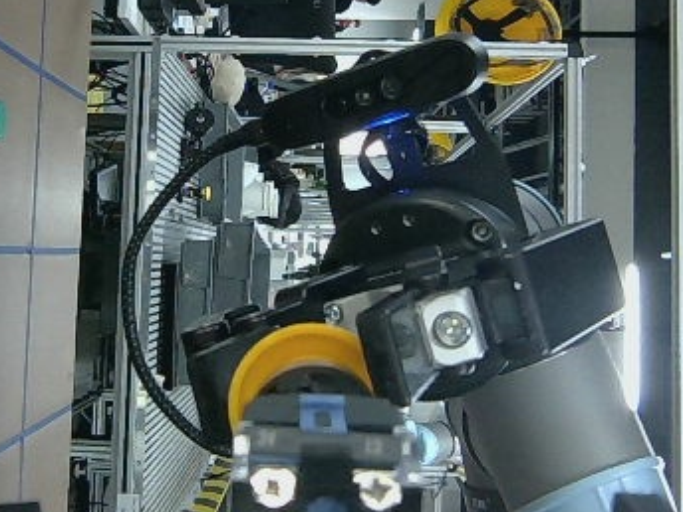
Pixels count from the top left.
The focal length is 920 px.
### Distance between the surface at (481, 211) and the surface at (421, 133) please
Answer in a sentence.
The distance of the surface at (481, 211) from the surface at (421, 133) is about 3.8 centimetres.

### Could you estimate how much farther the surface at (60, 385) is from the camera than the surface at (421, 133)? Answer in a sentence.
The difference in camera distance, the surface at (60, 385) minus the surface at (421, 133), is 100.5 centimetres.

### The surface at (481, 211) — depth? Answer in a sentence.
The z-distance from the camera to the surface at (481, 211) is 32.8 centimetres.

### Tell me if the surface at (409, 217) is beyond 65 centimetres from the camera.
No

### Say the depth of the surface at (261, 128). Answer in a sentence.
The distance between the lens and the surface at (261, 128) is 35.7 centimetres.

